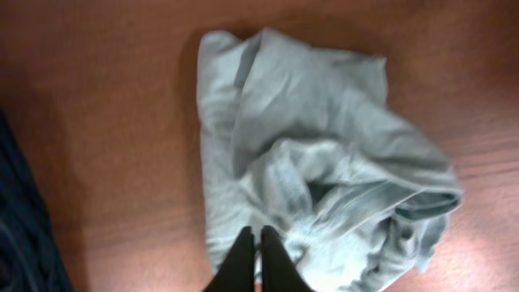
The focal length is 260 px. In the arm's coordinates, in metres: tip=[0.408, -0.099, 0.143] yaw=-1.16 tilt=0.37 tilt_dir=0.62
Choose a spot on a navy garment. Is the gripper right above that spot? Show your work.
Navy garment: pixel (33, 272)
Spot straight below the gripper: (270, 180)
Error right in the image: about -0.211 m
Error up in the image: about -0.094 m
Image right, in the arm's axes = (cos(yaw), sin(yaw)) = (cos(-1.16), sin(-1.16)) = (0.399, -0.917)
Image up, in the arm's axes = (-sin(yaw), cos(yaw)) = (0.917, 0.399)
Move = error right * image right + error up * image up = -0.211 * (0.399, -0.917) + (-0.094) * (0.917, 0.399) = (-0.170, 0.156) m
New position = tip + move = (0.408, -0.099) + (-0.170, 0.156) = (0.238, 0.057) m
Distance to move = sqrt((-0.170)^2 + 0.156^2) = 0.231 m
Lined up (within 0.02 m)? 0.231 >= 0.02, so no
